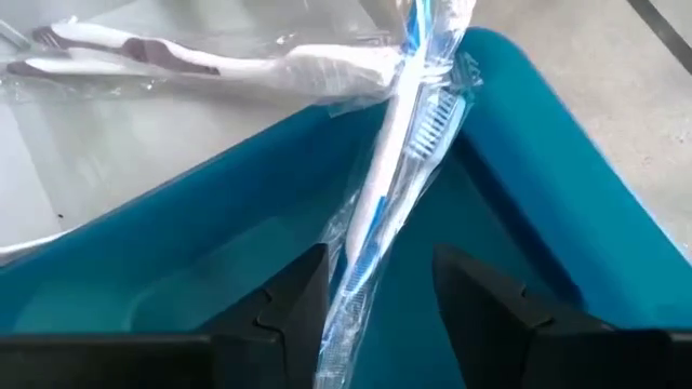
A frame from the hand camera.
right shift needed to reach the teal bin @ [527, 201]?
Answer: Yes
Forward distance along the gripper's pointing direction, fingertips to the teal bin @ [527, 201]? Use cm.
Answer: Around 3.5 cm forward.
